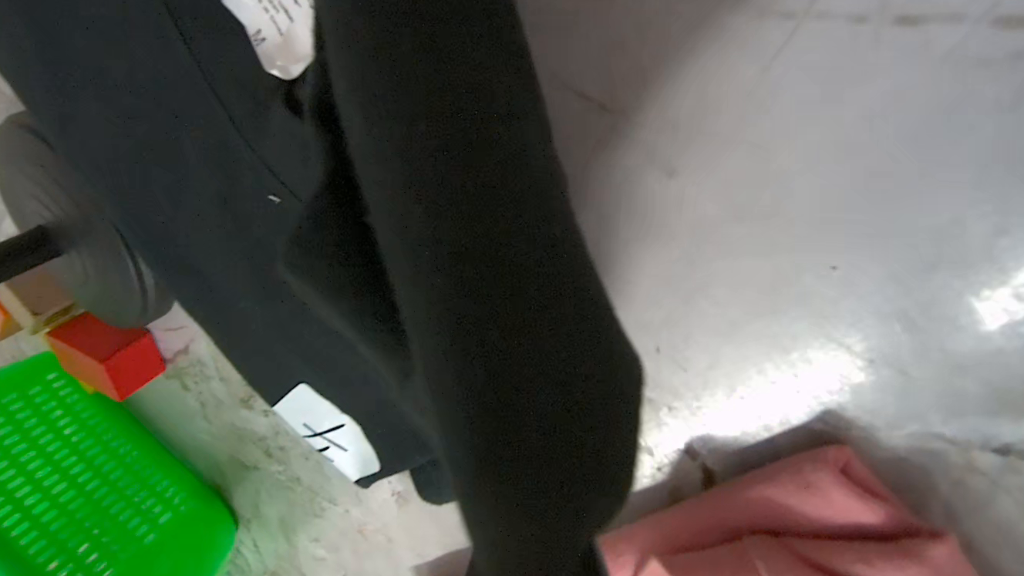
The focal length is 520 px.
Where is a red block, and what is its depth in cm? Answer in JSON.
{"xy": [113, 358], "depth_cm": 29.1}
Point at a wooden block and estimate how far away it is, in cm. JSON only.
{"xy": [36, 301], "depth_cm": 30.5}
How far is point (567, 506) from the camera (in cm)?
7.8
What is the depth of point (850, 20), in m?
0.097
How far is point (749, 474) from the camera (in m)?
0.148
